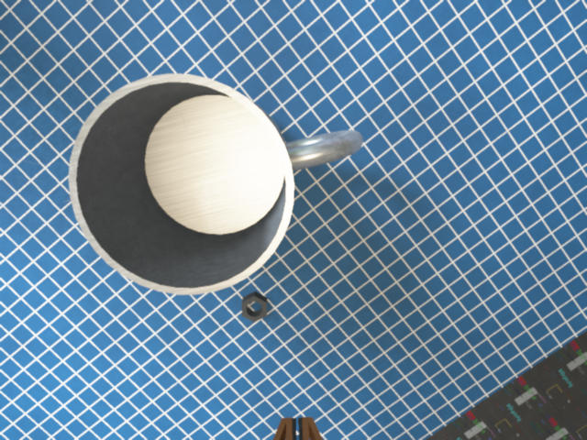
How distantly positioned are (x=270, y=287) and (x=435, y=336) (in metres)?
0.118

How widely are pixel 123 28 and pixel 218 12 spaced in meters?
0.055

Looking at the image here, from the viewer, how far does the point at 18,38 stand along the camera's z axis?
241mm

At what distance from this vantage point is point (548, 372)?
1.087 metres

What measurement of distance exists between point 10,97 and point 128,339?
16.5 centimetres

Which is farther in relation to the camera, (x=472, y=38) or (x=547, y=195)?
(x=547, y=195)

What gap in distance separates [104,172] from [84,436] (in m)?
0.213

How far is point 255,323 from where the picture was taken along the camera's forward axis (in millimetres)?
285

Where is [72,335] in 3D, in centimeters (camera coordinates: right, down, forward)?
(-14.7, 7.7, 28.3)

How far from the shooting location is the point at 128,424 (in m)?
0.300

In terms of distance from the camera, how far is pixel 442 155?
26.3 cm

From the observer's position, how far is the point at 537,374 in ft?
3.568

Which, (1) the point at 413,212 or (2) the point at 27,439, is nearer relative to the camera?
(1) the point at 413,212

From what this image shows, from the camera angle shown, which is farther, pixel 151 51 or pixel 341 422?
pixel 341 422

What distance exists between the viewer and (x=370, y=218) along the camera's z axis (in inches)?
10.66

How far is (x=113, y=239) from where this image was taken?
187mm

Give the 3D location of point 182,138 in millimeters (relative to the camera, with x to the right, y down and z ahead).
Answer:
(-66, -48, 252)
